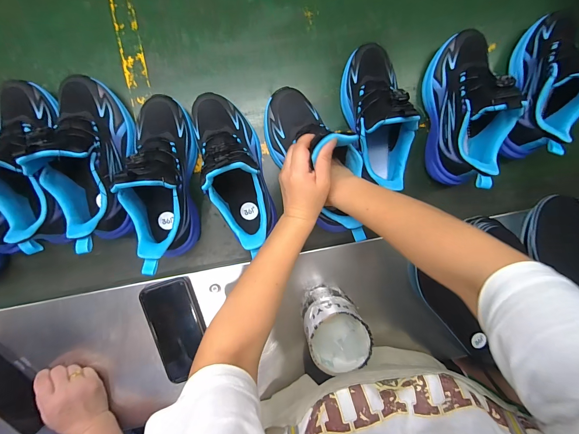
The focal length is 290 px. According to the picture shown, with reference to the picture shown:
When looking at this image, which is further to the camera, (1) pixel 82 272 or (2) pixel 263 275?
(1) pixel 82 272

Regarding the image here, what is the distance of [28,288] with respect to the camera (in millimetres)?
466

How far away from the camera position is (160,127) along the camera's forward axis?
0.42 m

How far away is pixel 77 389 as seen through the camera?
16.84 inches

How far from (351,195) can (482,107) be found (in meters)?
0.22

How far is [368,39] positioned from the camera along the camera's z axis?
1.592ft

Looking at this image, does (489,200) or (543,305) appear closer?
(543,305)

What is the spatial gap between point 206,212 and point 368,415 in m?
0.37

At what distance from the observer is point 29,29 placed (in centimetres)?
44.8

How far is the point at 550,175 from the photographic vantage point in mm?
514

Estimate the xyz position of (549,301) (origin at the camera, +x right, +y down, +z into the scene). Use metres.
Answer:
(0.179, 0.058, 0.198)

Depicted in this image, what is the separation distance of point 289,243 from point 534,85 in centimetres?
44.4

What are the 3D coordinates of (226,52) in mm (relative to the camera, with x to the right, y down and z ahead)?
(-102, -268, 471)

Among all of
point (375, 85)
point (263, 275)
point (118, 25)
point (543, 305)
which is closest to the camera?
point (543, 305)

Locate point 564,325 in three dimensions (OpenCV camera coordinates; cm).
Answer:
(17.6, 7.0, 18.4)

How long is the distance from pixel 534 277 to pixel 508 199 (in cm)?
38.6

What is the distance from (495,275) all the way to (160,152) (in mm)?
402

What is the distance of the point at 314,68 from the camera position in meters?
0.48

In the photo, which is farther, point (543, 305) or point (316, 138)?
point (316, 138)

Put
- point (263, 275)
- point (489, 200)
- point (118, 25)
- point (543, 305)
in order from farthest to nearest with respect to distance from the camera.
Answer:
point (489, 200), point (118, 25), point (263, 275), point (543, 305)

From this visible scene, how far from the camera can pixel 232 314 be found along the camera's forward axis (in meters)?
0.30

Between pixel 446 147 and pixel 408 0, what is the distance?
0.862ft

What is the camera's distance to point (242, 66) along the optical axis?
475 mm
